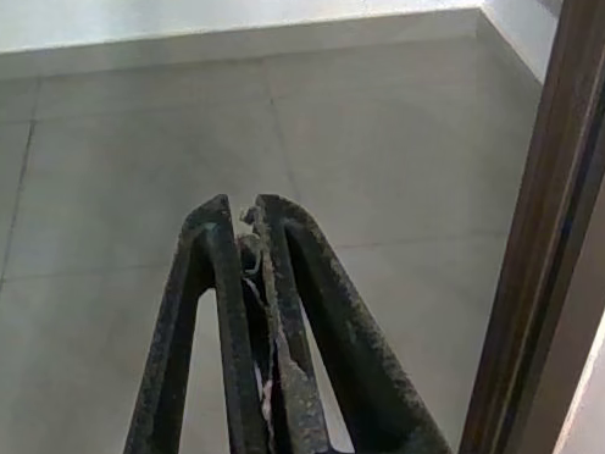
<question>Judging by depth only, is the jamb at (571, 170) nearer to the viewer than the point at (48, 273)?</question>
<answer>yes</answer>
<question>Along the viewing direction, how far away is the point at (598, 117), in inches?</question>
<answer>23.6</answer>
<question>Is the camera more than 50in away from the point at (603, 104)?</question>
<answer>no</answer>
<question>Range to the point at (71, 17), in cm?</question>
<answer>215.3</answer>
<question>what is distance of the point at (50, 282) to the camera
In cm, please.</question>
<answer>151.9</answer>
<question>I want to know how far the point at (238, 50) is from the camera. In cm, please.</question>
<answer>222.7</answer>
